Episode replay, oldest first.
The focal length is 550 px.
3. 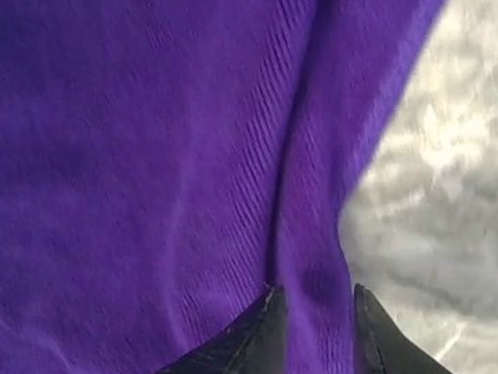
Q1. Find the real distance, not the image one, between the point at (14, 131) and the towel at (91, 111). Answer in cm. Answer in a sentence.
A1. The vector from the point at (14, 131) to the towel at (91, 111) has a length of 2.9 cm.

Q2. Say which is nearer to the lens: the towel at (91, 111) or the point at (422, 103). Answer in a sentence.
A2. Looking at the towel at (91, 111) and the point at (422, 103), the camera sits closer to the point at (422, 103).

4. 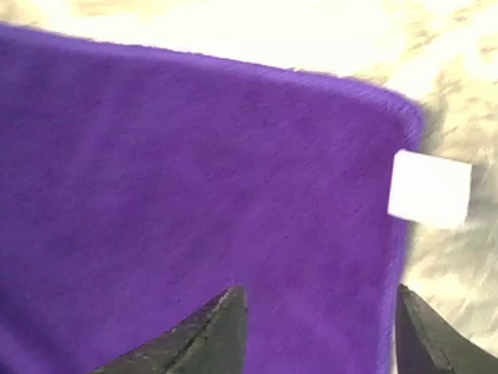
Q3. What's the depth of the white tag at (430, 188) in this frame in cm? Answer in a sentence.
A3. The camera sees the white tag at (430, 188) at a depth of 21.2 cm.

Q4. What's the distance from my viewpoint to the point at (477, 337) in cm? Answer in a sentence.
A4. The distance between the lens and the point at (477, 337) is 21.6 cm.

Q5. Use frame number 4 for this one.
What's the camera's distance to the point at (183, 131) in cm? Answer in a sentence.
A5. The point at (183, 131) sits 23.4 cm from the camera.

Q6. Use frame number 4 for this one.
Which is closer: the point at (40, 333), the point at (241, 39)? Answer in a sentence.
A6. Out of the point at (40, 333) and the point at (241, 39), closest to the camera is the point at (241, 39).

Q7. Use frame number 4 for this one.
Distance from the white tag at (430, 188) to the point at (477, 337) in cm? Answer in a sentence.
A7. The estimated distance from the white tag at (430, 188) to the point at (477, 337) is 6.7 cm.

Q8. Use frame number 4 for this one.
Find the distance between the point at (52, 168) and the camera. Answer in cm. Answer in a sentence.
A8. The point at (52, 168) sits 25.1 cm from the camera.

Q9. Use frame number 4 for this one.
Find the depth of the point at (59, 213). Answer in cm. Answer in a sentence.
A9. The estimated depth of the point at (59, 213) from the camera is 25.4 cm.

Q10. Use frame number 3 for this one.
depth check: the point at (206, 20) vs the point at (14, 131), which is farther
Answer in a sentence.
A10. Depth comparison of the point at (206, 20) and the point at (14, 131): the farther is the point at (14, 131).

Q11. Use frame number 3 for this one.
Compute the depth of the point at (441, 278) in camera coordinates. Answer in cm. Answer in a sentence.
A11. The point at (441, 278) sits 16.0 cm from the camera.

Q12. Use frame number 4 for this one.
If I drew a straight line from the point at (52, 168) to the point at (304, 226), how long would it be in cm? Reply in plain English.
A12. Straight-line distance, the point at (52, 168) to the point at (304, 226): 11.1 cm.

